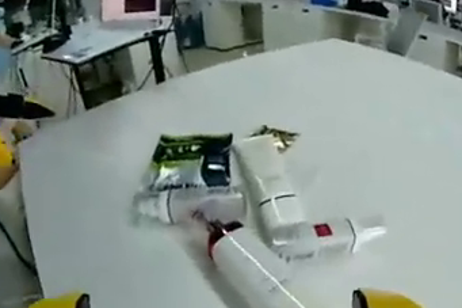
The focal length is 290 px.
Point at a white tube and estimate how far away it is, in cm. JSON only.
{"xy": [275, 201], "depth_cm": 28.9}
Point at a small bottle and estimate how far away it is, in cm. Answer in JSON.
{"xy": [255, 270], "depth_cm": 21.7}
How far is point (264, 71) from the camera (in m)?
0.71
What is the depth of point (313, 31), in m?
2.39
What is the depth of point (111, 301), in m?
0.24
